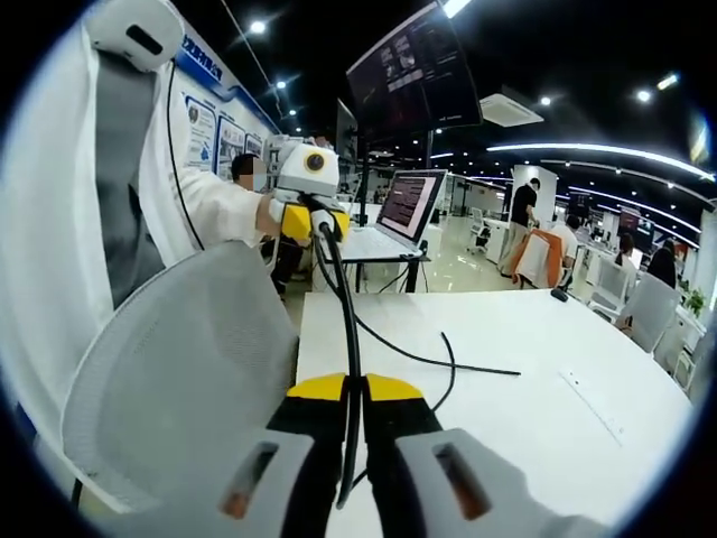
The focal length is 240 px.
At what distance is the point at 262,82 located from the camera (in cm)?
238.7

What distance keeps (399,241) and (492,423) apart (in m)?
0.55

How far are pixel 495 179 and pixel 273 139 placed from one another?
5001mm

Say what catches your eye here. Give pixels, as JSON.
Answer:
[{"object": "cable", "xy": [350, 336]}]

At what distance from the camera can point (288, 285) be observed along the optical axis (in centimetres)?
231.2

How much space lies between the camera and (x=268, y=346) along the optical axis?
0.37 metres

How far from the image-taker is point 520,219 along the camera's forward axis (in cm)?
281.5

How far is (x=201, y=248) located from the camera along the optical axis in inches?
11.98

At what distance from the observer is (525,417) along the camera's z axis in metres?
0.27

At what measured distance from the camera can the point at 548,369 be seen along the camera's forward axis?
0.38 meters

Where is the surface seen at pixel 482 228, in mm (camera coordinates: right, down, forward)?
(2290, -771, 3872)

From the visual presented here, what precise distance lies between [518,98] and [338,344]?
10.827ft

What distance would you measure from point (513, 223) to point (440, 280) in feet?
5.21

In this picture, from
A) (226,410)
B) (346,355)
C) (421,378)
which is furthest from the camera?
(346,355)

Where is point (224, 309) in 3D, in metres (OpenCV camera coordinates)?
(-0.189, 0.057, 0.293)

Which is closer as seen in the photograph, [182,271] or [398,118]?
[182,271]

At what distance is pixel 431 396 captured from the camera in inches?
13.70
